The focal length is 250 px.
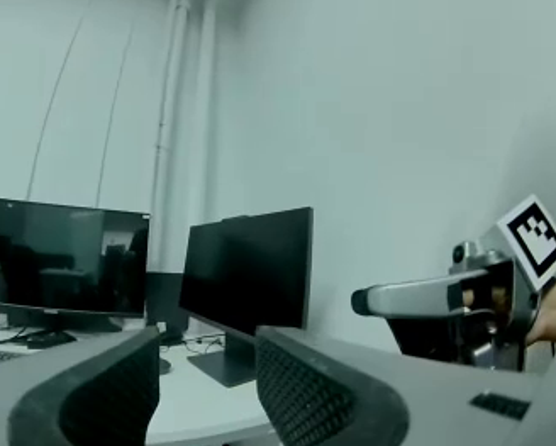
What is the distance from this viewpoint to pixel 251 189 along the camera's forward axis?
1208 mm

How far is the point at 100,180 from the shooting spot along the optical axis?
922 millimetres

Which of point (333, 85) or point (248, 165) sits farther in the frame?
point (248, 165)

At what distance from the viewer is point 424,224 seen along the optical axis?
0.644m

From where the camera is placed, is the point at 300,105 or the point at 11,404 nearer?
the point at 11,404

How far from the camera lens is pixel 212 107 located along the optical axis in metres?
1.310

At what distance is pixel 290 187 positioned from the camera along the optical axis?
1025 mm

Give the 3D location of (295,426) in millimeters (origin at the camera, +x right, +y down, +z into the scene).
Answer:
(11, 81, 91)

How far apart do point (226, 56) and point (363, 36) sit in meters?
0.984

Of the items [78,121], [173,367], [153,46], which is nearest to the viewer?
[173,367]

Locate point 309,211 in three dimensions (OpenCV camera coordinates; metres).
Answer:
(0.071, -0.026, 0.586)

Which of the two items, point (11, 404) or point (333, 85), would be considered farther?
point (333, 85)

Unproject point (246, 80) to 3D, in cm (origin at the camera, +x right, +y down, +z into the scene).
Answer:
(-15.1, -83.2, 136.9)

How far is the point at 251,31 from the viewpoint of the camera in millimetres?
1391

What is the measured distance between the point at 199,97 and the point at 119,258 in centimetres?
92.7

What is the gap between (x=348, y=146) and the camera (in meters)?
0.844

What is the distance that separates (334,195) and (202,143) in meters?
0.680

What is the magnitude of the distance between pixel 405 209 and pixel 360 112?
0.351 meters

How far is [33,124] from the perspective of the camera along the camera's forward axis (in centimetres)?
74.7

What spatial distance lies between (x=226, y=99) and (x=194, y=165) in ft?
1.741

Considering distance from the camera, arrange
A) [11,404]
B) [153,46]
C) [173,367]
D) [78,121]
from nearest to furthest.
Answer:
[11,404] < [173,367] < [78,121] < [153,46]

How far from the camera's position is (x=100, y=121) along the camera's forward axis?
3.099 feet

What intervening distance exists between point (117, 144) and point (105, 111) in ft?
0.638
